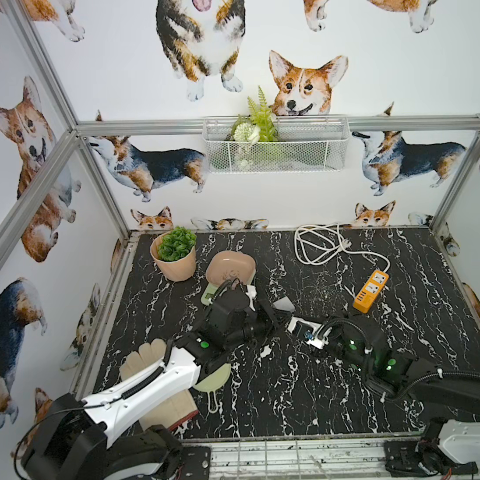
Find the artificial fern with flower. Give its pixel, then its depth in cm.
(255, 130), 83.2 cm
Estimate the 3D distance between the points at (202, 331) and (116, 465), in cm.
24.7
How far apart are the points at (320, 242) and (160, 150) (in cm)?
62.8
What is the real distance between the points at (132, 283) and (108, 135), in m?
0.471
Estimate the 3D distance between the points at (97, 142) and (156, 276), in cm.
44.9
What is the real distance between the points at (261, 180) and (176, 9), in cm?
51.3
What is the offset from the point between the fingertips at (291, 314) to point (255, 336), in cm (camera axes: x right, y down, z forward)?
-8.3, 3.0, -9.4
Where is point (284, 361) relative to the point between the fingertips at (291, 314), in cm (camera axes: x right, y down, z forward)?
-1.0, 15.6, 13.3
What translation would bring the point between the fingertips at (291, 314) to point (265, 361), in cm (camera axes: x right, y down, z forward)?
-6.4, 15.5, 13.7
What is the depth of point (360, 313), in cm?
100.5
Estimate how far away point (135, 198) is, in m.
1.150
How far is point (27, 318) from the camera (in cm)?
74.8
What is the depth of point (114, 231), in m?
1.218
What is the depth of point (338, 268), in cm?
112.9
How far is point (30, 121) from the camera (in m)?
0.782
